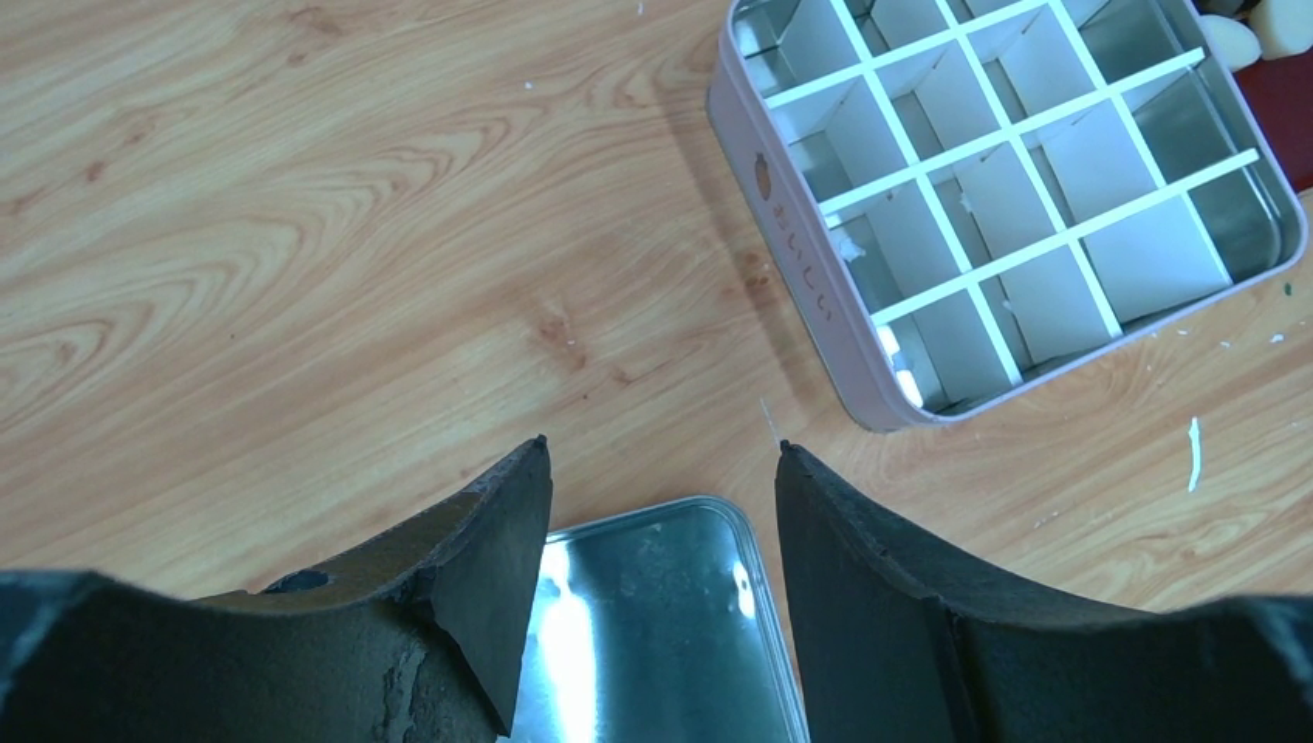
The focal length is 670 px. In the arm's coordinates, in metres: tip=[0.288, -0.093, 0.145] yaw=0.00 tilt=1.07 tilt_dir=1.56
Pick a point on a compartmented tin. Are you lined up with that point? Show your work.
Compartmented tin: pixel (1014, 184)
Going straight down, the gripper lands at: (649, 474)
Error right in the picture ≈ 0.143 m
Error up in the picture ≈ 0.115 m
Picture right, in the arm's axes = (cos(yaw), sin(yaw)) = (cos(0.00), sin(0.00)) = (1.000, 0.000)
Picture up, in the arm's axes = (-sin(yaw), cos(yaw)) = (0.000, 1.000)
Move = error right · picture right + error up · picture up = 0.143 · (1.000, 0.000) + 0.115 · (0.000, 1.000) = (0.143, 0.115) m
Goal = tip + move = (0.288, -0.093) + (0.143, 0.115) = (0.431, 0.022) m
Distance to move = √(0.143² + 0.115²) = 0.184 m
Lined up (within 0.02 m)? 0.184 ≥ 0.02, so no
